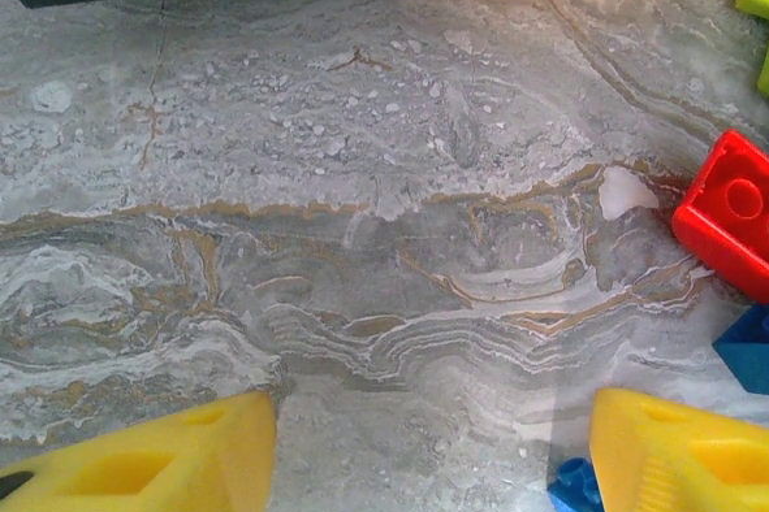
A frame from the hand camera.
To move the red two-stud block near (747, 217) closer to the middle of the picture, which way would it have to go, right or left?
Left

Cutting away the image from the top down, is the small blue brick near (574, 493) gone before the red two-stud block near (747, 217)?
No

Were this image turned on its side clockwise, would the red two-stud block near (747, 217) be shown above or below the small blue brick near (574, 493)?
Below

